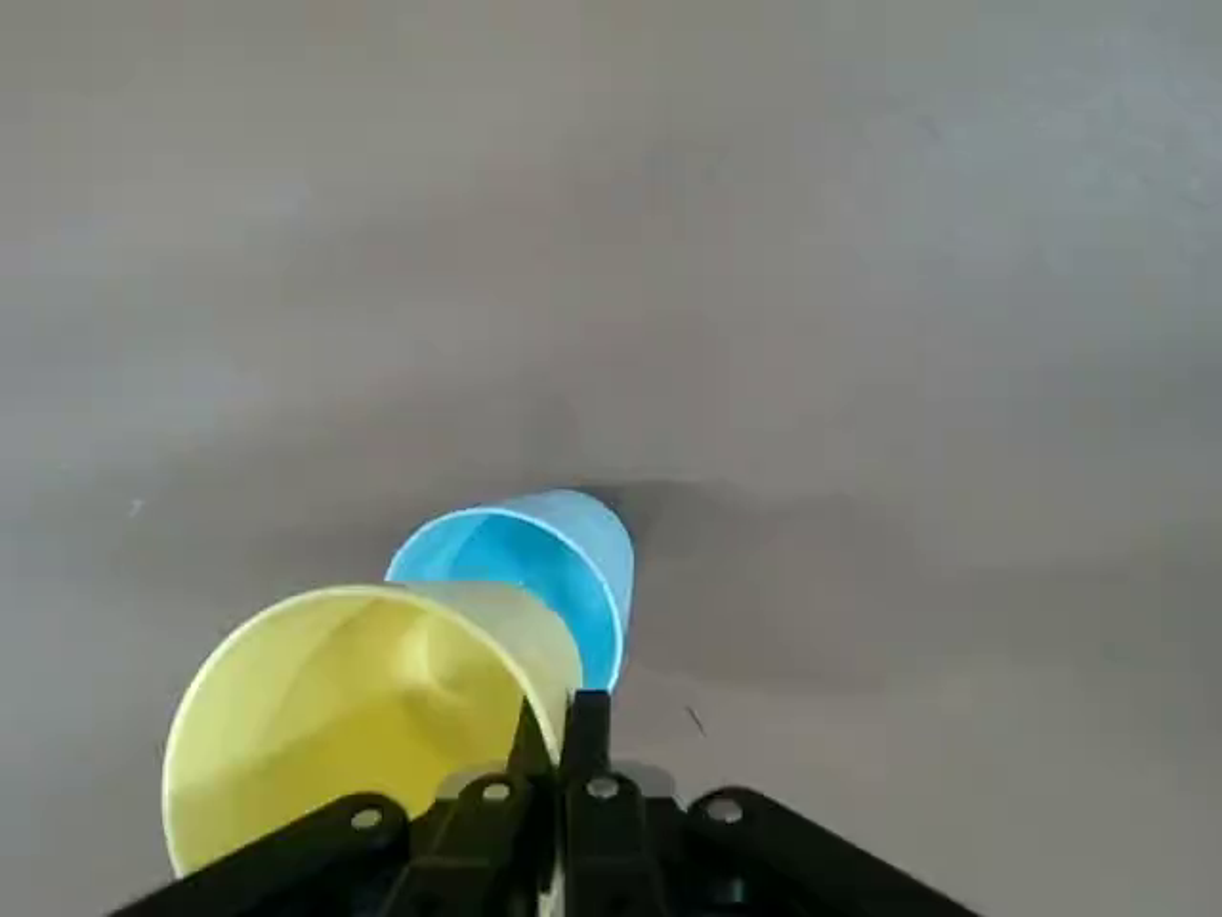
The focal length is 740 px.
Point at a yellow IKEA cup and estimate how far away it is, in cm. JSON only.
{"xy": [384, 688], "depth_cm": 19.1}
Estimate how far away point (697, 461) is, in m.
0.288
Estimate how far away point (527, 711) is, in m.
0.139
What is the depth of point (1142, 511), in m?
0.258
